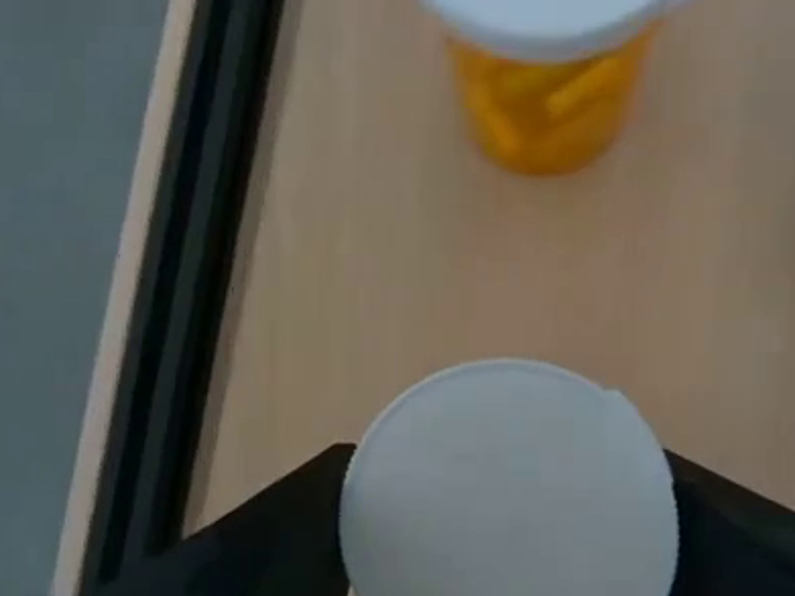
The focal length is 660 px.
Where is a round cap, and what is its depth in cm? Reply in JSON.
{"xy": [509, 513], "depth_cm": 8.4}
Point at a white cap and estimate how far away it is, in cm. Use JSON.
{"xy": [535, 27], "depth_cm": 9.1}
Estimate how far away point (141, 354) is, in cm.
17.2
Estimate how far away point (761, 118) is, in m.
0.149
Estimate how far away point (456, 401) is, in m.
0.087
